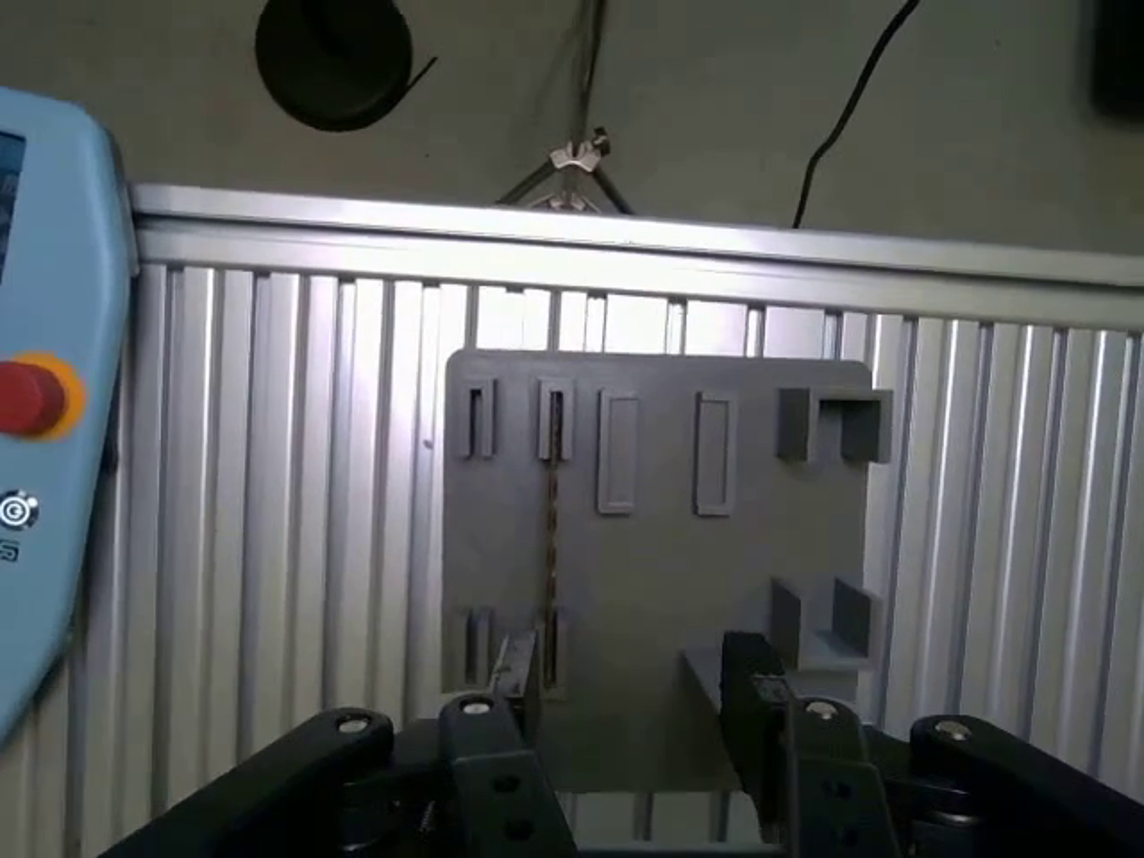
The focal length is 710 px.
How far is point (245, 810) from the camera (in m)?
0.08
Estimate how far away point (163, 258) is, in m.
0.33
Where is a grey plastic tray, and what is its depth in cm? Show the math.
Location: (712, 472)
Opposite edges: (657, 789), (669, 357)
Apparent span = sqrt((669 - 657)**2 + (789 - 357)**2) = 432 px
True span ~ 21.5 cm
Depth = focal length * true span / apparent span = 710 * 21.5 / 432 = 35.3 cm
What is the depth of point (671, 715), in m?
0.35
